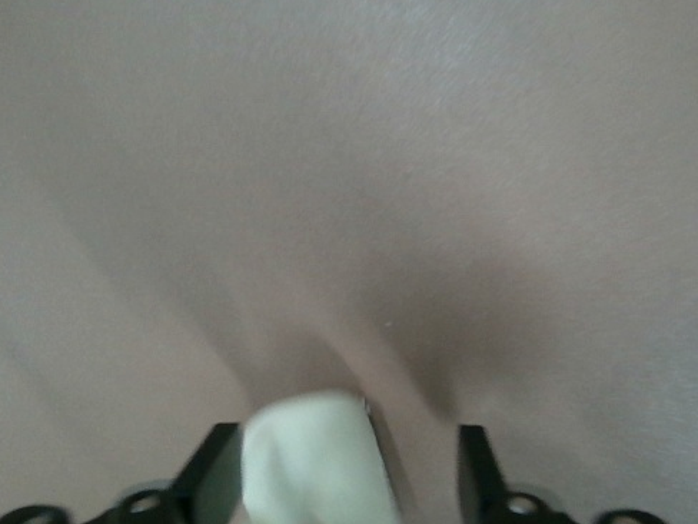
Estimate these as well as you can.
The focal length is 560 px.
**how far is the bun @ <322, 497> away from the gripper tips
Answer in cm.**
1.1

